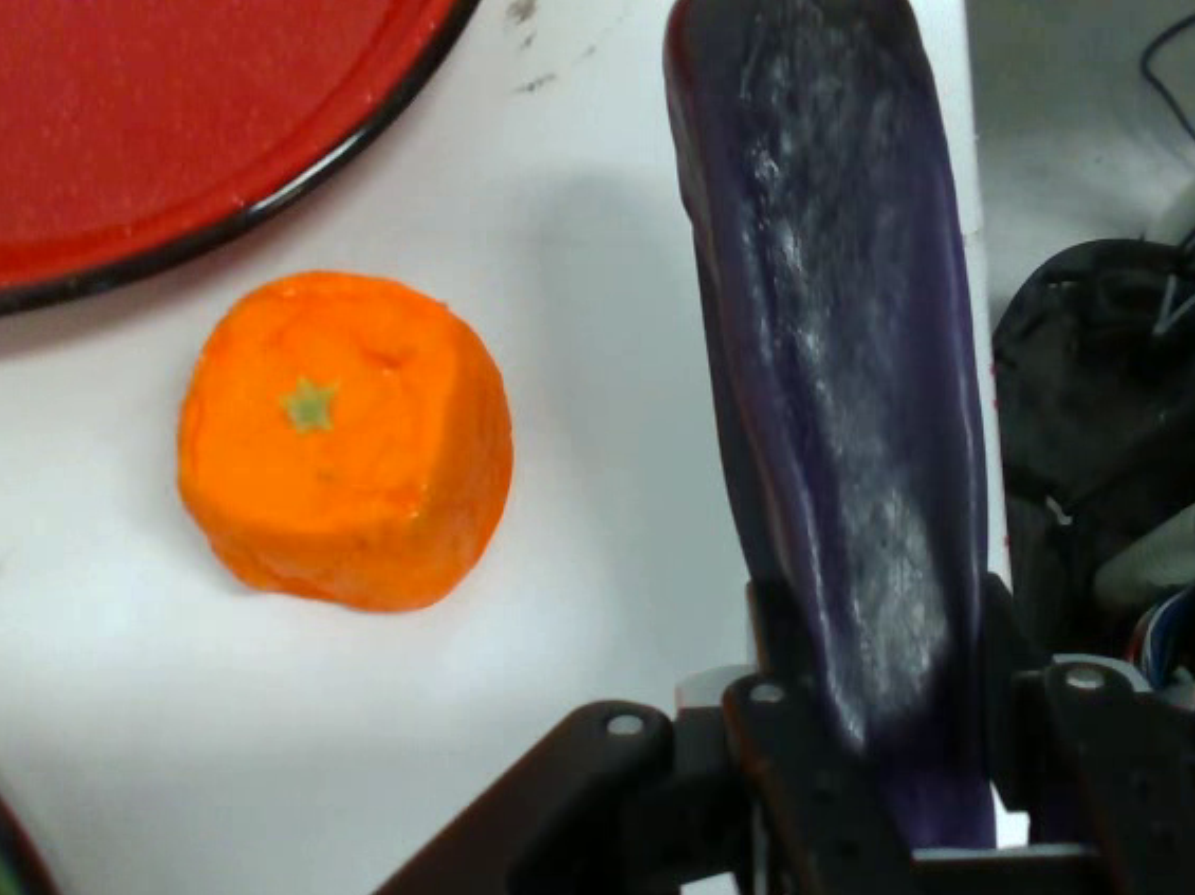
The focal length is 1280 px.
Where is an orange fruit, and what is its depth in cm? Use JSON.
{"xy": [345, 436], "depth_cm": 22.4}
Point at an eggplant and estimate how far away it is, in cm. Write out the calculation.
Location: (842, 394)
Opposite edges: (719, 438), (980, 398)
Size in the image = √((980 - 719)² + (438 - 398)²) = 264 px
True size ≈ 3.7 cm
Depth = focal length × true size / size in the image = 1280 × 3.7 / 264 = 17.9 cm
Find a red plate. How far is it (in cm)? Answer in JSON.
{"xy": [168, 123], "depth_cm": 28.1}
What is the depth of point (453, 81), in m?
0.30
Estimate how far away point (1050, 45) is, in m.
0.97
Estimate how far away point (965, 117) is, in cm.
31.2
